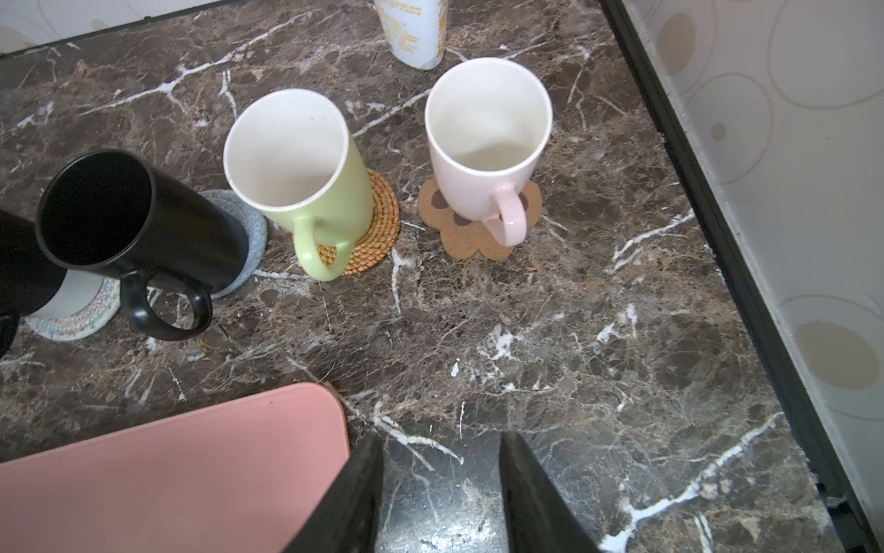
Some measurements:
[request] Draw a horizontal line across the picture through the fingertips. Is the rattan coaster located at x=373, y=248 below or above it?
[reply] above
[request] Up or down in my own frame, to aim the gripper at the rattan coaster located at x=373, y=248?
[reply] down
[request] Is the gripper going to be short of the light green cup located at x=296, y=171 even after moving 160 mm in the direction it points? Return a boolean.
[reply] true
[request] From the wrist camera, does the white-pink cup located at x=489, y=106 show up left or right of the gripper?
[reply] right
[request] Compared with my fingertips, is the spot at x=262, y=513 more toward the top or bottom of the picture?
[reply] bottom
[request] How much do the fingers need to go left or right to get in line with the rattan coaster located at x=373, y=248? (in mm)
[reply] 66 mm to the left
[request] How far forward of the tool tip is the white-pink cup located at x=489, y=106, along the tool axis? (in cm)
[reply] 20.0 cm
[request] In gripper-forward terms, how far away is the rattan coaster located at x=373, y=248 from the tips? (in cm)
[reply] 20.9 cm
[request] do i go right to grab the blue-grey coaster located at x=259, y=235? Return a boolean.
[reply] false
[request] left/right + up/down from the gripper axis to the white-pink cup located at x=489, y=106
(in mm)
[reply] 35 mm to the right, 89 mm up
